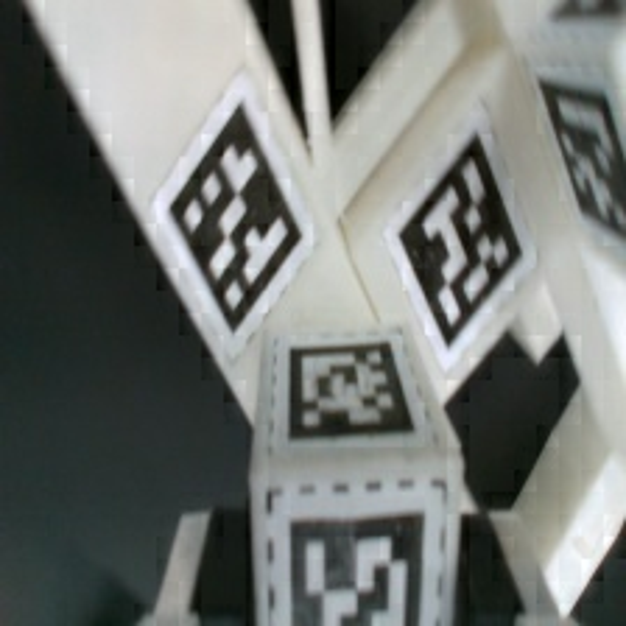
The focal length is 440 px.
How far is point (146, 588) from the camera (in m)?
0.228
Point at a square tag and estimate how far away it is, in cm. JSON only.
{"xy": [236, 219], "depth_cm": 9.6}
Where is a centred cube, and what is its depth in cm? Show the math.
Position in the image: (356, 487)
Endpoints: (252, 477), (459, 477)
Apparent size = 459 − 252 = 207 px
Physical size ≈ 2.9 cm
Depth = focal length × physical size ÷ apparent size = 440 × 2.9 ÷ 207 = 6.2 cm
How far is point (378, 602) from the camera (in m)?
0.066
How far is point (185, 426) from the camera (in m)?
0.211
